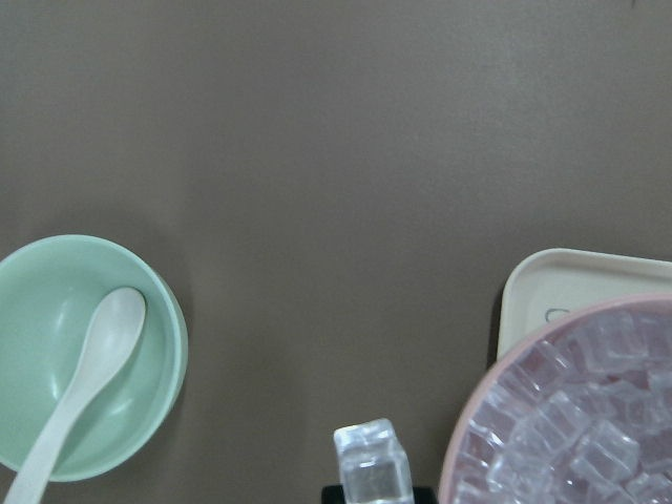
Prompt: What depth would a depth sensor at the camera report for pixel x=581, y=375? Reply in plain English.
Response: The scene depth at pixel x=581, y=375 is 9.5 inches.

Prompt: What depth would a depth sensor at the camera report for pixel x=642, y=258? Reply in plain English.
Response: The scene depth at pixel x=642, y=258 is 12.0 inches.

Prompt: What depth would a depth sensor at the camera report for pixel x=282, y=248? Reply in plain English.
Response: The scene depth at pixel x=282, y=248 is 12.8 inches.

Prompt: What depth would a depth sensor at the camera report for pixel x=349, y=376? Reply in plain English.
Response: The scene depth at pixel x=349, y=376 is 12.2 inches.

